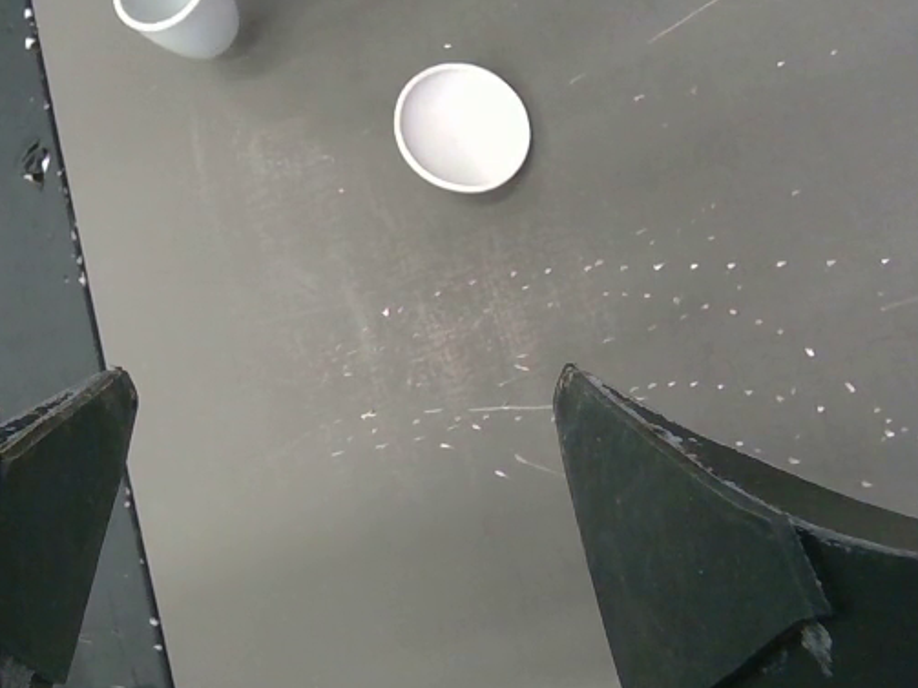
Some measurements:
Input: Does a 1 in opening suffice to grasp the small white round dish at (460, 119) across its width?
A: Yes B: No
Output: B
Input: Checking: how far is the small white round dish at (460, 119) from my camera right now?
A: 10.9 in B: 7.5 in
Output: A
